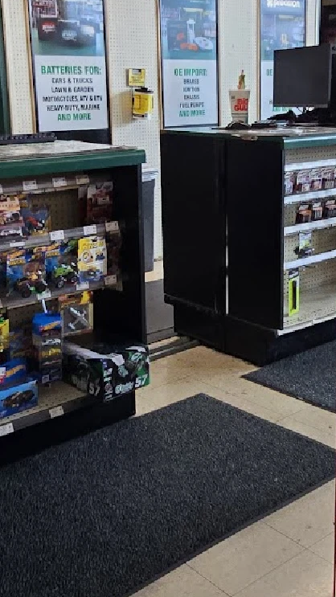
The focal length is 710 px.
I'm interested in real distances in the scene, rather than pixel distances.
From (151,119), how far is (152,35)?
2.18 ft

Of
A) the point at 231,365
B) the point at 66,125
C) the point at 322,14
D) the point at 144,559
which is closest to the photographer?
the point at 144,559

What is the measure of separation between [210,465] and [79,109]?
130 inches

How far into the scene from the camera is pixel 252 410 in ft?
11.3

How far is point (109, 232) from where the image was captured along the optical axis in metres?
3.11

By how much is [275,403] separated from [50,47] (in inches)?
124

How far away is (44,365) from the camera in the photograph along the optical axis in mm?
3100

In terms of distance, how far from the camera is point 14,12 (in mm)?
4920

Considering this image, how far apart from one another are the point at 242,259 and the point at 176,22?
2.84 meters

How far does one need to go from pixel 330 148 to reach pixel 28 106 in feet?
7.47

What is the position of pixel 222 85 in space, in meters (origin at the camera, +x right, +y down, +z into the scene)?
(0.49, -1.91, 6.27)

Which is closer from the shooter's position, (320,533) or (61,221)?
(320,533)

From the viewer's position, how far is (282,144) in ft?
11.5

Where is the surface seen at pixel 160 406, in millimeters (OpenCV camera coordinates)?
(-36, 532, 3535)

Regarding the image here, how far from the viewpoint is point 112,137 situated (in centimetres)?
562

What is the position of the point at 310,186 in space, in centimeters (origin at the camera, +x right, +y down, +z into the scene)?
(77, -61, 378)

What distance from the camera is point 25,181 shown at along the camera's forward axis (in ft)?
9.36

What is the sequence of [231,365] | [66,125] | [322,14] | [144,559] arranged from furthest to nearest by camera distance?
[322,14]
[66,125]
[231,365]
[144,559]

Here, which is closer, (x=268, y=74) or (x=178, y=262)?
(x=178, y=262)

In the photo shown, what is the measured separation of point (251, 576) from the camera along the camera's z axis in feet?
7.54

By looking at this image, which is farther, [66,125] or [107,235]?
[66,125]

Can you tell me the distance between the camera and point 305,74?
14.1ft

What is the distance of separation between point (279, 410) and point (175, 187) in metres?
1.50
